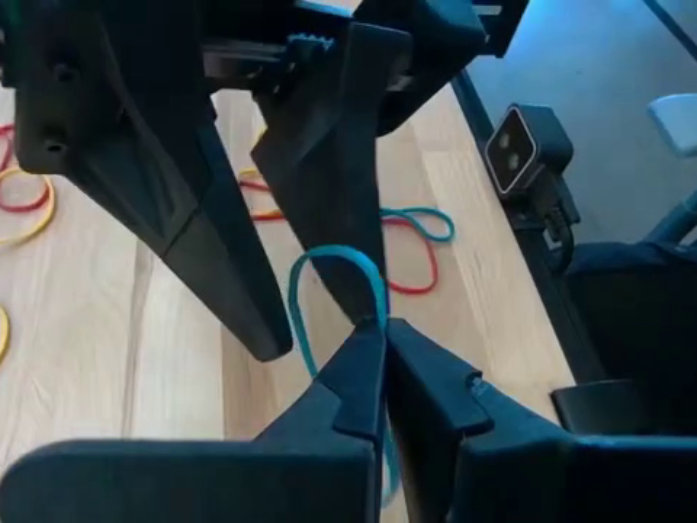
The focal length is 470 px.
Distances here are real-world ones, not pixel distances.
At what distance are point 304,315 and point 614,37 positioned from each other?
235.3 cm

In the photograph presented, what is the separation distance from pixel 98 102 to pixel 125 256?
18.4 cm

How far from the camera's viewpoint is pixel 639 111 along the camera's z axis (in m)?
1.773

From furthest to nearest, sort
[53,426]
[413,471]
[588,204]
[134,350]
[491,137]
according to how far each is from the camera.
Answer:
[588,204]
[491,137]
[134,350]
[53,426]
[413,471]

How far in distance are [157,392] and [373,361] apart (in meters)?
0.178

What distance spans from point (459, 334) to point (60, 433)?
20.3cm

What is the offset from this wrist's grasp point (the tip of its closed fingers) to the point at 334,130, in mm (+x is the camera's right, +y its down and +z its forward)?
(-11, -56, 17)

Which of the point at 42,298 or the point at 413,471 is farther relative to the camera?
the point at 42,298

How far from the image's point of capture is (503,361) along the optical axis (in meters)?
0.254

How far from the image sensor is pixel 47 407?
0.215 metres

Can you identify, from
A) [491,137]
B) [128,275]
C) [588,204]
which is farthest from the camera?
[588,204]

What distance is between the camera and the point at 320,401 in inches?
2.65

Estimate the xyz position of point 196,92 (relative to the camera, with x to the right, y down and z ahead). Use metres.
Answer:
(-0.031, -0.034, 0.094)

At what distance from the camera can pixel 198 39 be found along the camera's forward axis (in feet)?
0.300

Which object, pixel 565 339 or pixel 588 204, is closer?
pixel 565 339

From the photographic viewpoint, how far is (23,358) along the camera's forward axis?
22.6 centimetres

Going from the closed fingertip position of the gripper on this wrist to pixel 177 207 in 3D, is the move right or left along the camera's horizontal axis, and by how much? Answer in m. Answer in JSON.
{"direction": "left", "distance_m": 0.043}

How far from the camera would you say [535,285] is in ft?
0.930

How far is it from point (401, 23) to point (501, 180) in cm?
18.2

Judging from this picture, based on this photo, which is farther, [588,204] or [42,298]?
[588,204]

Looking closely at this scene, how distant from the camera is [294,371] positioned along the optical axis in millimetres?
238

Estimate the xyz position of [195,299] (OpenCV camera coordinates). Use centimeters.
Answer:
(-8.3, 2.1, 25.3)

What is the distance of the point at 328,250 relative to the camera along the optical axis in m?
0.128

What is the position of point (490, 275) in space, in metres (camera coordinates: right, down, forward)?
(0.085, 0.008, 0.284)

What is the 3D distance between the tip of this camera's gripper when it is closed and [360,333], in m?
0.016

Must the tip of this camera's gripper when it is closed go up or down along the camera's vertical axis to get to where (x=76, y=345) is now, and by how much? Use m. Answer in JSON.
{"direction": "down", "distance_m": 0.022}

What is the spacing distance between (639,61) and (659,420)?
2.196 meters
